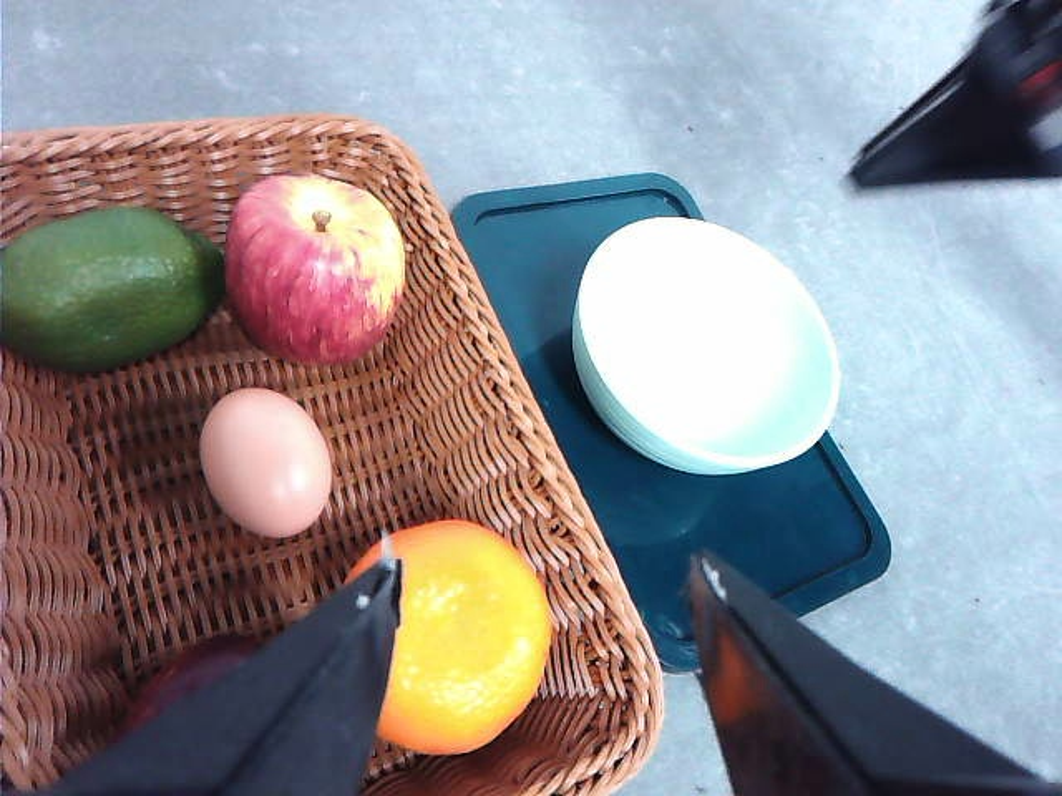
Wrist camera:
If your eyes travel down the frame, which of the tan egg seen at 263,451 or the green fruit seen at 108,286 is the final one they meet?
1: the green fruit
2: the tan egg
Answer: 2
Asked which side of the green fruit seen at 108,286 the red apple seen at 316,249 is on, which answer would be the truth, right or left?
1: left
2: right
Answer: 2
If the red apple stays put and the green fruit seen at 108,286 is nudged so they touch, which way is the green fruit seen at 108,286 nudged, right or left, as the camera sees it?
1: right
2: left
Answer: 1
In a selfie-style mirrored version of this photo, is the basket seen at 126,567 on the left side?
1: yes
2: no
Answer: 2
